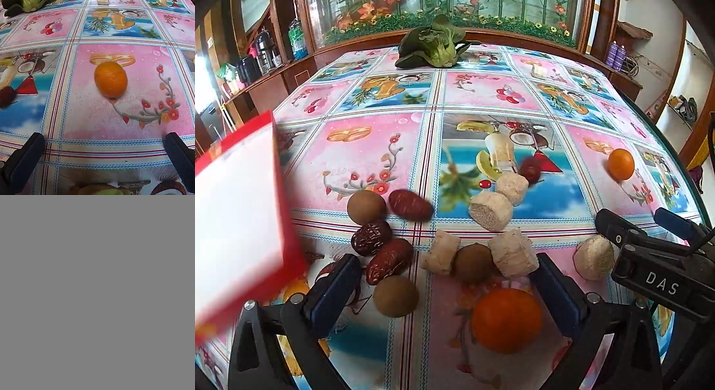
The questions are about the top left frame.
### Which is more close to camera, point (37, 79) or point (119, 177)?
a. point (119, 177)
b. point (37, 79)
a

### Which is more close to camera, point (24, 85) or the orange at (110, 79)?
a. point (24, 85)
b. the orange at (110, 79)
b

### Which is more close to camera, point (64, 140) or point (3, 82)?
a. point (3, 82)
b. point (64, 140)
b

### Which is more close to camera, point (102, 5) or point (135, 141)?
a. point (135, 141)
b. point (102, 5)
a

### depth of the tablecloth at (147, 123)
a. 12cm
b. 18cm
a

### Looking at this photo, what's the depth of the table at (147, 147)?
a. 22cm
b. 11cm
b

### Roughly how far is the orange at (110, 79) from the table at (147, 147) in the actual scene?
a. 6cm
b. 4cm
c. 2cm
a

